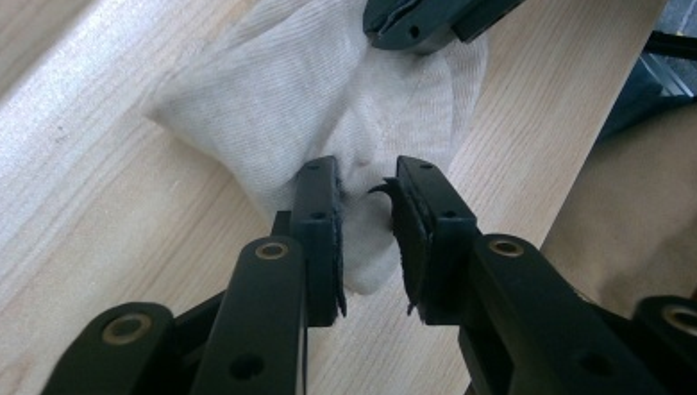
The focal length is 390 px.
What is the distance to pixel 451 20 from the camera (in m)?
0.095

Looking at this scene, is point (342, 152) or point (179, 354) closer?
point (179, 354)

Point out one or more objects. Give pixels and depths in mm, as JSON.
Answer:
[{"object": "sleeve", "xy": [649, 217], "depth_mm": 188}, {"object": "cloth", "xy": [290, 90], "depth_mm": 88}]

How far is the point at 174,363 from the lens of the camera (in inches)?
2.33

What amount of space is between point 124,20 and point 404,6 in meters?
0.078

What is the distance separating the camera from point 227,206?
0.378 feet

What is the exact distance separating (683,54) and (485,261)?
130.5 cm

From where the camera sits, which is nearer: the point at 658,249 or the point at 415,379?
the point at 415,379

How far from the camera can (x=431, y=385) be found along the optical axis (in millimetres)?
136

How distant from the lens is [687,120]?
8.06 inches

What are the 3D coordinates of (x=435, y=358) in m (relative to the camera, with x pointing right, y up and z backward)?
(0.030, -0.057, -0.137)

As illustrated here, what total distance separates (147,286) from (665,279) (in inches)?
8.53

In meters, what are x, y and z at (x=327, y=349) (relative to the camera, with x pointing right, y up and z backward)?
(-0.007, -0.049, -0.124)

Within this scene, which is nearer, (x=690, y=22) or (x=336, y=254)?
(x=336, y=254)

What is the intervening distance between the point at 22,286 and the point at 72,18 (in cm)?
7.3

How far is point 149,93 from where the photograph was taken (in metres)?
0.109

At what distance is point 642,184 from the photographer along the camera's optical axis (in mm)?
193

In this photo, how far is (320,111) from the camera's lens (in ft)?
0.316
